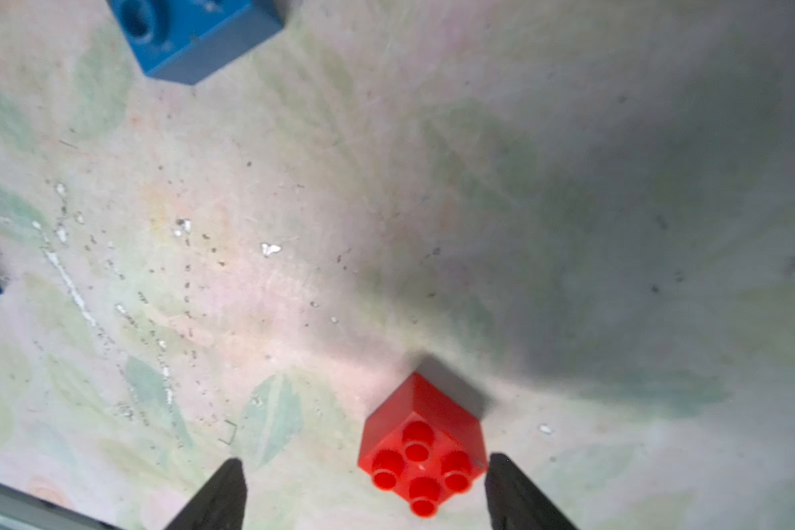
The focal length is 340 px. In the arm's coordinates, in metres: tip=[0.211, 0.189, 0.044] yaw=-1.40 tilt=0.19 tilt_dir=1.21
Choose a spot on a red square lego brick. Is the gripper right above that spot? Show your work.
Red square lego brick: pixel (424, 446)
Where the gripper would land: (372, 385)
Gap right in the picture ≈ 0.019 m
Gap up in the picture ≈ -0.005 m
Picture right, in the arm's axes = (cos(yaw), sin(yaw)) = (cos(-1.40), sin(-1.40)) = (0.170, -0.985)
Picture up, in the arm's axes = (-sin(yaw), cos(yaw)) = (0.985, 0.170)
Move = gap right × picture right + gap up × picture up = 0.019 × (0.170, -0.985) + (-0.005) × (0.985, 0.170) = (-0.002, -0.020) m
Target = tip + move = (0.211, 0.189) + (-0.002, -0.020) = (0.209, 0.169) m
Distance to move = √((-0.002)² + (-0.020)²) = 0.02010 m
Lined up (within 0.02 m)? 0.02010 ≥ 0.02, so no
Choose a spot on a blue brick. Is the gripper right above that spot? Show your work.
Blue brick: pixel (195, 16)
Where the gripper would land: (372, 385)
Gap right in the picture ≈ -0.038 m
Gap up in the picture ≈ 0.104 m
Picture right, in the arm's axes = (cos(yaw), sin(yaw)) = (cos(-1.40), sin(-1.40)) = (0.170, -0.985)
Picture up, in the arm's axes = (-sin(yaw), cos(yaw)) = (0.985, 0.170)
Move = gap right × picture right + gap up × picture up = -0.038 × (0.170, -0.985) + 0.104 × (0.985, 0.170) = (0.096, 0.055) m
Target = tip + move = (0.211, 0.189) + (0.096, 0.055) = (0.307, 0.244) m
Distance to move = √(0.096² + 0.055²) = 0.111 m
Lined up (within 0.02 m)? 0.111 ≥ 0.02, so no
